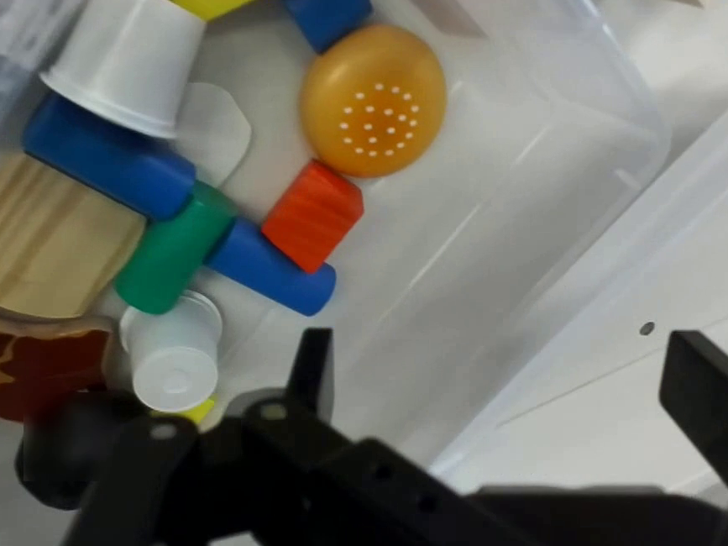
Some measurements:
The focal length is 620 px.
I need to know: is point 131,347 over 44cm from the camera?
no
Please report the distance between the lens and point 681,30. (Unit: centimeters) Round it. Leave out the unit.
34
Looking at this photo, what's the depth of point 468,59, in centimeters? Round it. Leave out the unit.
30
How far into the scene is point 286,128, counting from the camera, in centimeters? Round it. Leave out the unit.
30
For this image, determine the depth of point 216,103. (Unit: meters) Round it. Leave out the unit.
0.29
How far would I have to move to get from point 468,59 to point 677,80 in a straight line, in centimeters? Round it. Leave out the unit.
14
